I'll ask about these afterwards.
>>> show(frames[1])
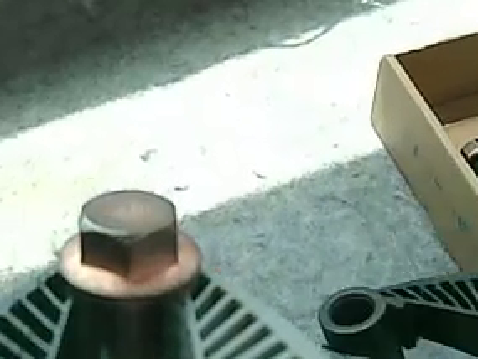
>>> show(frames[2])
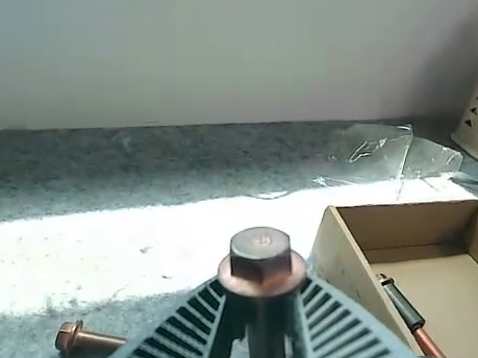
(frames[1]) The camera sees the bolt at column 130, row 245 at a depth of 11.1 centimetres.
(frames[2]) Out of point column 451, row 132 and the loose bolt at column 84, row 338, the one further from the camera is point column 451, row 132.
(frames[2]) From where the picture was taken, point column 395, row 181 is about 46.8 centimetres away.
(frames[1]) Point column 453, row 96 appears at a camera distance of 43.3 centimetres.
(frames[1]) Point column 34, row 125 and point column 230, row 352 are 35.6 centimetres apart.
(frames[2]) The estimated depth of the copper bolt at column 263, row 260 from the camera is 11.2 centimetres.
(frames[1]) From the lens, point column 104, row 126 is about 43.2 centimetres away.
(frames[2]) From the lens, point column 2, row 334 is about 27.2 centimetres away.
